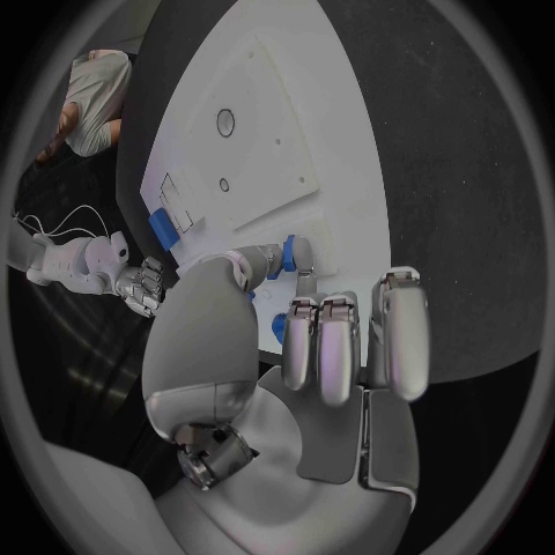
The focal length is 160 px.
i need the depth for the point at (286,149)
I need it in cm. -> 10.7
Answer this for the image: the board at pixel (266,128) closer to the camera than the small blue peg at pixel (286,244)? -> yes
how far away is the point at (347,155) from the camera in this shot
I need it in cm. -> 9.7
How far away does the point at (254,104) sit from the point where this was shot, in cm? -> 9.6
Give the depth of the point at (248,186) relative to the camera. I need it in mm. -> 137
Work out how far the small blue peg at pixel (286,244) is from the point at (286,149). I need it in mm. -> 66
